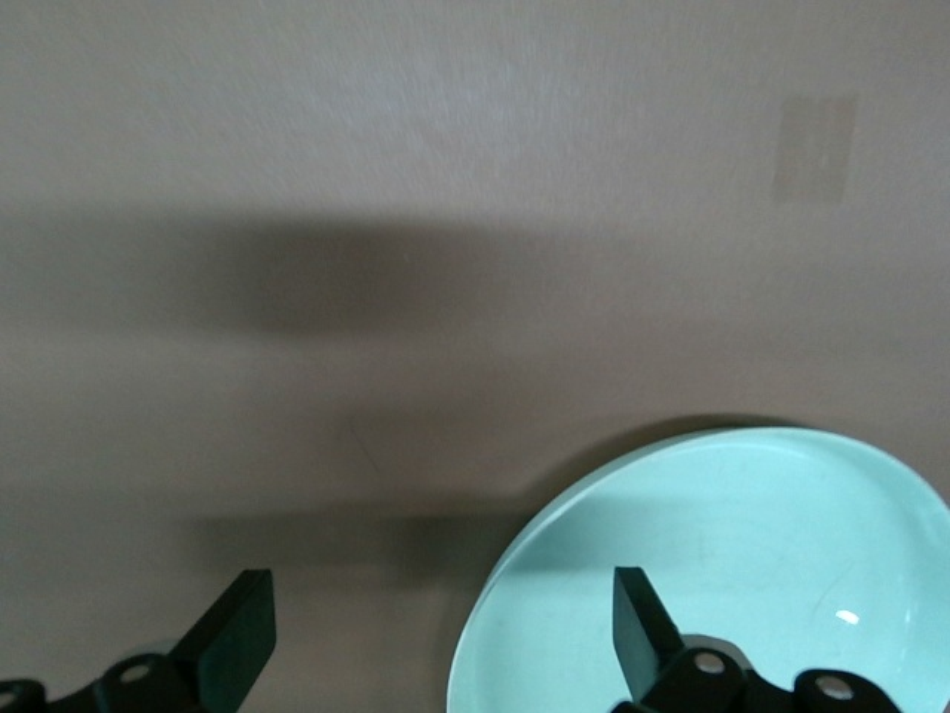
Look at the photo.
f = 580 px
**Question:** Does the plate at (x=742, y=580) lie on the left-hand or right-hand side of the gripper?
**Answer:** right

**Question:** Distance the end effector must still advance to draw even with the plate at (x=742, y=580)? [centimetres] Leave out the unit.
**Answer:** 3.5

